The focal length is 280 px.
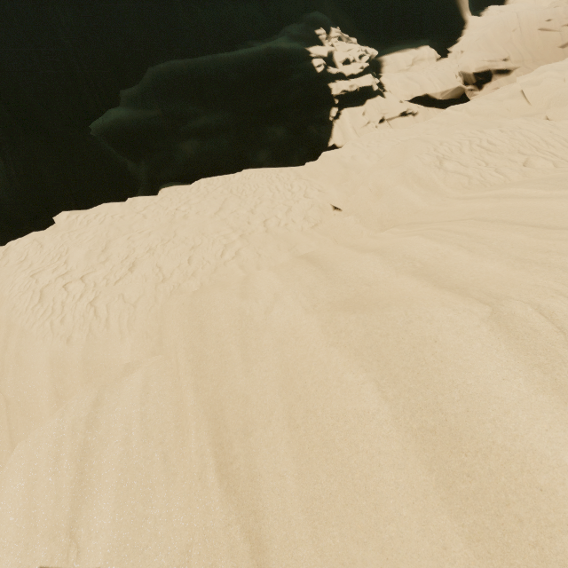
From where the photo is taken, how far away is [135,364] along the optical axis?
3.84 m

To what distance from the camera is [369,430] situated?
6.19ft

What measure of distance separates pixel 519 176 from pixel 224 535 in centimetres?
722

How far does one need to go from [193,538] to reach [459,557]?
203 cm

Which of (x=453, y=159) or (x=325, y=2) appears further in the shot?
(x=325, y=2)

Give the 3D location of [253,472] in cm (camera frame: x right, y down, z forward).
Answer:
(-24, 149, 225)

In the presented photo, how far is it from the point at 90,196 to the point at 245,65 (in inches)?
524

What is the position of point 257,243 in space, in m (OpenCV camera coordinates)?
(-0.72, -1.11, 7.78)

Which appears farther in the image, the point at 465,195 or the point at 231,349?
the point at 465,195

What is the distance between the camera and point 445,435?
1.74m

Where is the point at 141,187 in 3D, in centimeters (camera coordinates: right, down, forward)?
(-831, -562, 1658)

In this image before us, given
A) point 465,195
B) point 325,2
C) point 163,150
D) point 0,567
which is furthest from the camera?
point 325,2

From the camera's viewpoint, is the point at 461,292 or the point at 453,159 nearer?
the point at 461,292

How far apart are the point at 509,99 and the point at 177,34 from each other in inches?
749

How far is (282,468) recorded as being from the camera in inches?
86.1

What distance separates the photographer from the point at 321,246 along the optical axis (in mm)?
7203

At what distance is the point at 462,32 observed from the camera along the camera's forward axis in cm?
2239

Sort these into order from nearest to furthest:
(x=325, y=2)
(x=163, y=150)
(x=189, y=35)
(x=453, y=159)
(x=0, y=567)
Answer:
1. (x=0, y=567)
2. (x=453, y=159)
3. (x=163, y=150)
4. (x=189, y=35)
5. (x=325, y=2)

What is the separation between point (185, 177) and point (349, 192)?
1134 cm

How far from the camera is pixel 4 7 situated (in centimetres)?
1480

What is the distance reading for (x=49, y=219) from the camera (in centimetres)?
1797

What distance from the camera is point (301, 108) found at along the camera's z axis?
18.4m

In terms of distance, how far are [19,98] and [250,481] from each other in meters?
24.0
